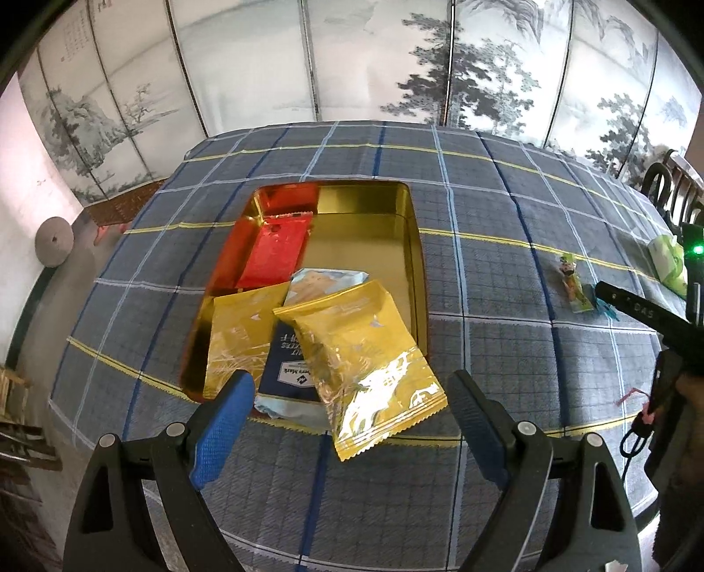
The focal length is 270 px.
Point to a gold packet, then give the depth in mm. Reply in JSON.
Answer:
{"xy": [237, 334], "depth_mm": 182}

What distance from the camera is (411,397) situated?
13.9 cm

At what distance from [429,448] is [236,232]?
0.849 feet

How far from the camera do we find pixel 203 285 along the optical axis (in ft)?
0.892

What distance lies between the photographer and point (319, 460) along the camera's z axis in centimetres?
17.5

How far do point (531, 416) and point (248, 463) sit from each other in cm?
23.5

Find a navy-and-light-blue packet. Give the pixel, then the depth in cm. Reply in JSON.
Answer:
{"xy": [295, 378], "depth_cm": 14.9}

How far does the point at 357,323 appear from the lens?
152 mm

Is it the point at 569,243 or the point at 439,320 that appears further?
the point at 569,243

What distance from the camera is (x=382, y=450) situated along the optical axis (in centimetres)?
17.7

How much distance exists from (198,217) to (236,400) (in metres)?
0.353

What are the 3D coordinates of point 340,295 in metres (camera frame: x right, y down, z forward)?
(-0.007, -0.002, 0.171)

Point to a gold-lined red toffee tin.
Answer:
[406,229]

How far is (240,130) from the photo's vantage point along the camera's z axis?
533 millimetres

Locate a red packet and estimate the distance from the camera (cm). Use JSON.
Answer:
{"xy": [275, 251], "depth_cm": 27.1}

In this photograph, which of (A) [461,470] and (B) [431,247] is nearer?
(A) [461,470]

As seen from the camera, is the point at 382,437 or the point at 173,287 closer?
the point at 382,437

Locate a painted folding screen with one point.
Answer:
(352, 61)

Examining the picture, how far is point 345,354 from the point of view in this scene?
13.6 centimetres

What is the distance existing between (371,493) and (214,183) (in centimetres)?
48.6

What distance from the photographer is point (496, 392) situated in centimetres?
19.3

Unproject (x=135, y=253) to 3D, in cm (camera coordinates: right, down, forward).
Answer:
(-33.5, -7.1, 31.9)
